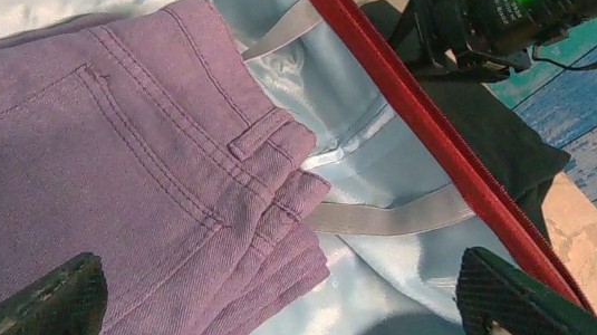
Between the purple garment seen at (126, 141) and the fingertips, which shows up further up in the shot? The purple garment seen at (126, 141).
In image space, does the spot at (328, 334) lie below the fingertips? Yes.
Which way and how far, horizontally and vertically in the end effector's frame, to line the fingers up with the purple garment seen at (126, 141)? Left: 8.8 centimetres, then down: 5.0 centimetres.
